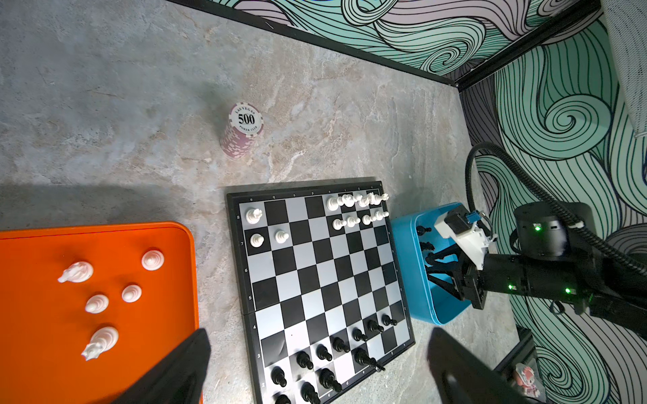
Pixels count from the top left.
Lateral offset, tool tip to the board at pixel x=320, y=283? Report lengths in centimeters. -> right 0.6
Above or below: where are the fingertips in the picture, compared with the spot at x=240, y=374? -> above
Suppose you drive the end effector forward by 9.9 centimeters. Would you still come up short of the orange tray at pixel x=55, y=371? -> no
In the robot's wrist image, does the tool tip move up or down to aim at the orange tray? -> down
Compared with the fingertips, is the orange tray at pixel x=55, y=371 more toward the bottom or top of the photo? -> bottom
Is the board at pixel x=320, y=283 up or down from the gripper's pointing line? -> down
